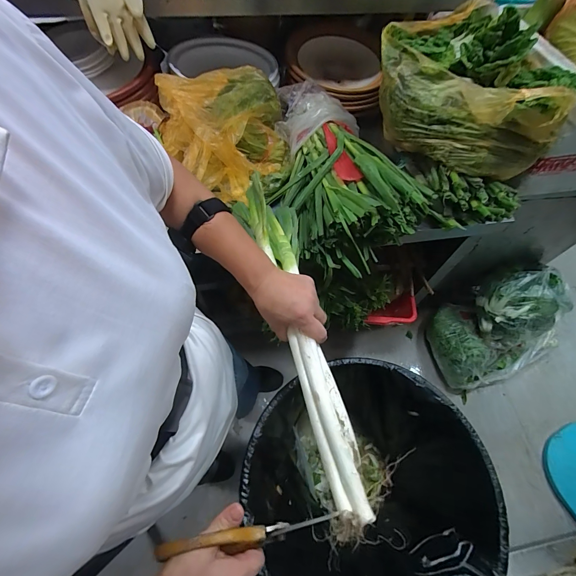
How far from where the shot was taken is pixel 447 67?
2.287 ft

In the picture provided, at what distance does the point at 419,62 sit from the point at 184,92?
52.2cm

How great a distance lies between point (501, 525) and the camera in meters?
0.567

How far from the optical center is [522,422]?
138.6 centimetres

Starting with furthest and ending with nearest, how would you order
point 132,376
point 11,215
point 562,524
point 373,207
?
point 562,524 > point 373,207 > point 132,376 > point 11,215

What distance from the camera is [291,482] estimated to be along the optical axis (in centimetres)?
76.7

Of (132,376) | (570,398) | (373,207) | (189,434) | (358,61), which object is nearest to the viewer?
(132,376)

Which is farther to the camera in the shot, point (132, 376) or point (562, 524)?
point (562, 524)

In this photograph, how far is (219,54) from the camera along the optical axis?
39.49 inches

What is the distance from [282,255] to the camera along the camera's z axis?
20.40 inches

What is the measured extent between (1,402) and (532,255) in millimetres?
1692

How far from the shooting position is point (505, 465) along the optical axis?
1.340 metres

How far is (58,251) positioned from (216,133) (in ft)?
1.800

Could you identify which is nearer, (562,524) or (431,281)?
(431,281)

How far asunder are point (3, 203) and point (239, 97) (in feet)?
2.258

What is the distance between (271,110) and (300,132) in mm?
86

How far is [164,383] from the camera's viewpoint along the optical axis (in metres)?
0.242

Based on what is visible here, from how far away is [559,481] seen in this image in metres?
1.269

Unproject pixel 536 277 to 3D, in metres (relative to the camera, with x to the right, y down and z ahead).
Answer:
(1.006, -0.040, 1.262)

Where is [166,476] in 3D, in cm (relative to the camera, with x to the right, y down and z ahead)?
(-12.9, 19.9, 32.6)

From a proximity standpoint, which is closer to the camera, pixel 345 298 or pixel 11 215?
pixel 11 215

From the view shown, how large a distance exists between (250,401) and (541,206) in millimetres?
1282

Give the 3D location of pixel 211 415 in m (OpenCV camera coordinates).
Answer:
(-0.092, 0.152, 0.366)
